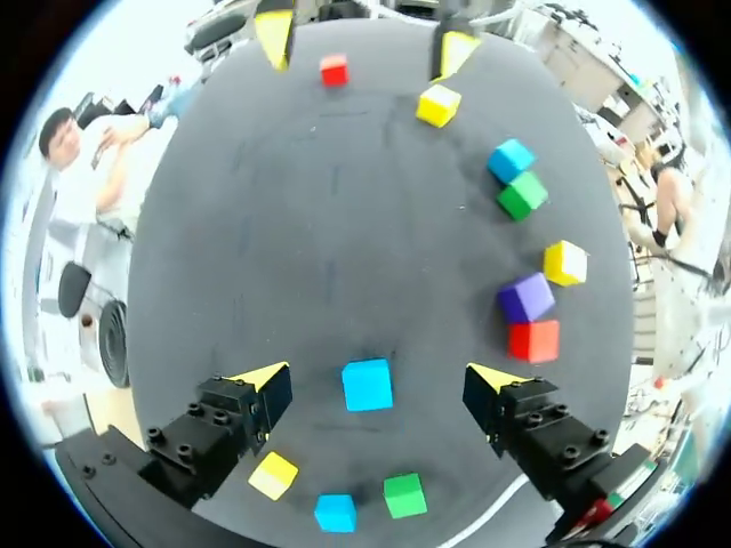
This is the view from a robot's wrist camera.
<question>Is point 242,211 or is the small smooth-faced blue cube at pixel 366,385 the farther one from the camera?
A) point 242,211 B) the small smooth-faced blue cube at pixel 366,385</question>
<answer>A)</answer>
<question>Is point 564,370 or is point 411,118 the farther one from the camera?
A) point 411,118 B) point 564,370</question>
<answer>A)</answer>
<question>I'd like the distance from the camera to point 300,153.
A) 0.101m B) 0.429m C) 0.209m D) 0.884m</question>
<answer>C)</answer>
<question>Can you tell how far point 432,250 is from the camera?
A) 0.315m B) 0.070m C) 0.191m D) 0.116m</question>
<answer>C)</answer>
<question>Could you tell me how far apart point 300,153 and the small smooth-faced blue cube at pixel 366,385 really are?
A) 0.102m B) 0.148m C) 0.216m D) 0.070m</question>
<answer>C)</answer>
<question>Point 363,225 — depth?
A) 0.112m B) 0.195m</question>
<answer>B)</answer>
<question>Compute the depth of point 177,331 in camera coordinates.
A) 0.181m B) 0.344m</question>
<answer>A)</answer>
